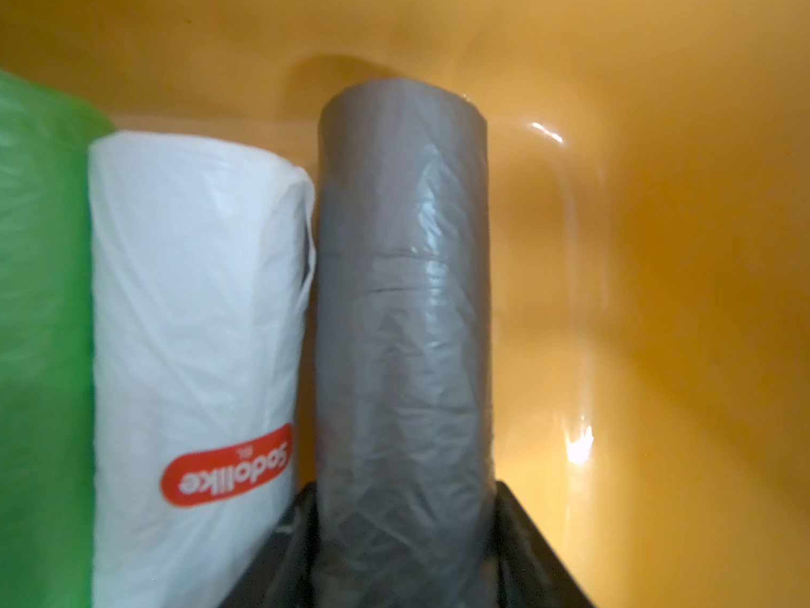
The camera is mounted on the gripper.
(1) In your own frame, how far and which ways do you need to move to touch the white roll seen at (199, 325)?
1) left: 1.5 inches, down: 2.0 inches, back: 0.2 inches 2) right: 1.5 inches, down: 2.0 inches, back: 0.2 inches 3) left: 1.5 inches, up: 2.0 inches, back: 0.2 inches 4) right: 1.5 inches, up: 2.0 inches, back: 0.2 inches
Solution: 3)
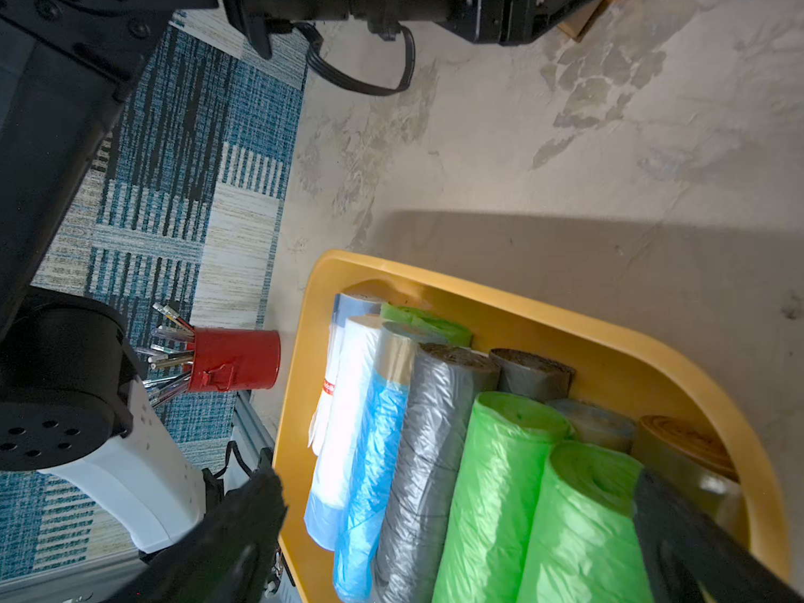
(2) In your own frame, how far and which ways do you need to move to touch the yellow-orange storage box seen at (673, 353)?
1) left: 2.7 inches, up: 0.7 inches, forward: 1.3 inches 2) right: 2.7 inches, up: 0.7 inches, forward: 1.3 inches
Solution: 2)
